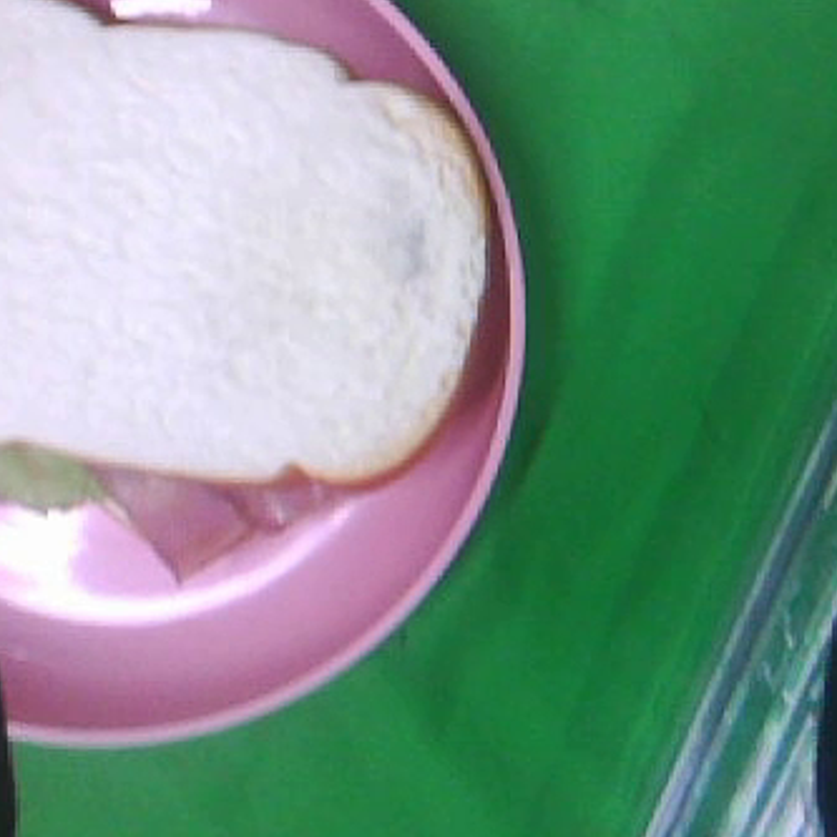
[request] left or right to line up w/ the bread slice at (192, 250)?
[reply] left
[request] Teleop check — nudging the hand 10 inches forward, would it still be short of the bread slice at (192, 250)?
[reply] No.
